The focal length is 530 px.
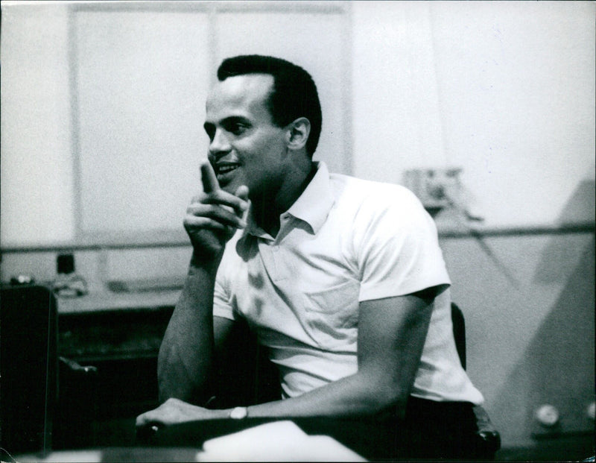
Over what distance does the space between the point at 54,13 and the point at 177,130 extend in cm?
44

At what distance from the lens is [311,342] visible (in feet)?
3.38

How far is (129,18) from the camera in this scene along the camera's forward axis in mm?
1428

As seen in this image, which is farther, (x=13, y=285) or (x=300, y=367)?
(x=13, y=285)

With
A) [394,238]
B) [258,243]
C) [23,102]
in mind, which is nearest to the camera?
[394,238]

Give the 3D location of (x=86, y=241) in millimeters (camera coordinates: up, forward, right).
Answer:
(-29, 1492, -592)

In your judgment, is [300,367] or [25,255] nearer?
[300,367]

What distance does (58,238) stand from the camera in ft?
4.77

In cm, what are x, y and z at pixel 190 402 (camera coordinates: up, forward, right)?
(-34, 107, -22)

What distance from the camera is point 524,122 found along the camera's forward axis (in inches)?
60.7

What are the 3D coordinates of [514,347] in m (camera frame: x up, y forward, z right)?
(-0.35, 1.61, 0.65)

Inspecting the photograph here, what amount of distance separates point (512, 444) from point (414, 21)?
1.26 metres

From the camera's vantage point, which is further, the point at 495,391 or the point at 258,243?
the point at 495,391

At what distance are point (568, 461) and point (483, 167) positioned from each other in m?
0.83

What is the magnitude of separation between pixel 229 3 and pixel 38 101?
0.56m

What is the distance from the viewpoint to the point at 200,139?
4.79 feet

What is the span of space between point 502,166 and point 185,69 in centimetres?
96

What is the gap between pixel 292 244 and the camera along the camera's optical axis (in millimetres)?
1070

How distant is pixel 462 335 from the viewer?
112cm

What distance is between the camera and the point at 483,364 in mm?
1606

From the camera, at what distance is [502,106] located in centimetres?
151

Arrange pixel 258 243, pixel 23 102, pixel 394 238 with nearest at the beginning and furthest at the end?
pixel 394 238 < pixel 258 243 < pixel 23 102

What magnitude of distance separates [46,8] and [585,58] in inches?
59.7
